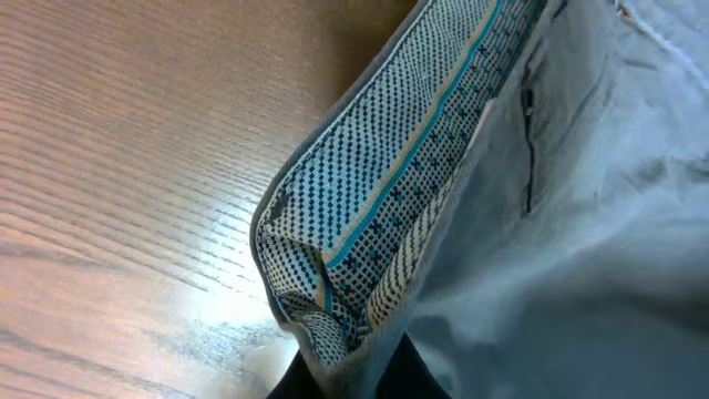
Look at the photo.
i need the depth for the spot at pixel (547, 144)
around 19.6 centimeters
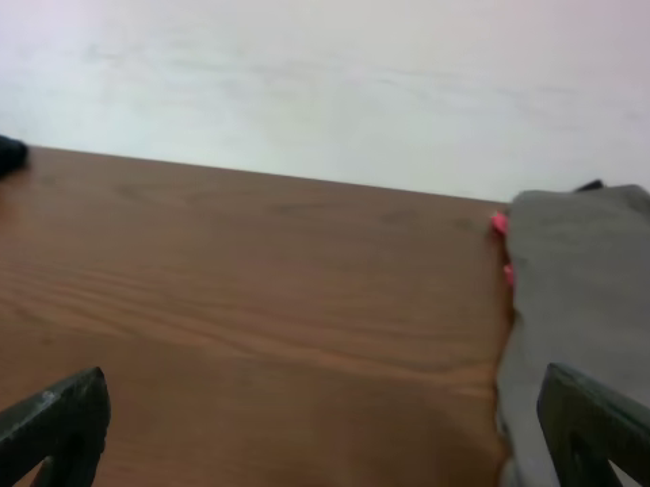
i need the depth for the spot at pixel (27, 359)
around 31.0 centimeters
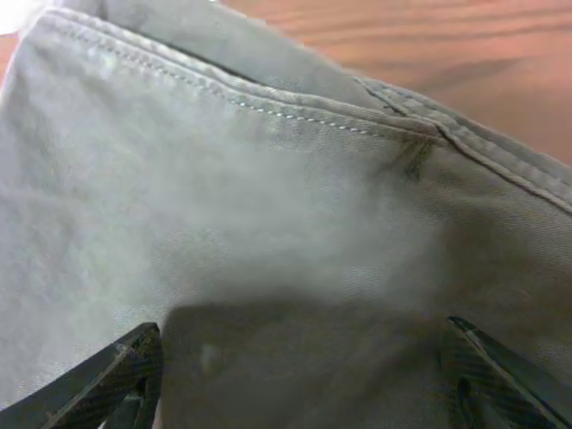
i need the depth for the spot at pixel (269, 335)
around 10.7 centimeters
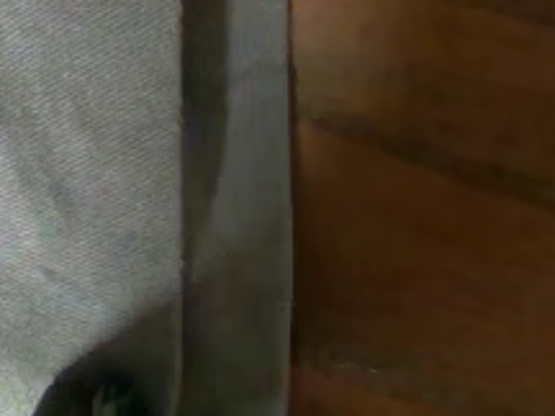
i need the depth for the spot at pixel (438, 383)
around 9.2 centimeters
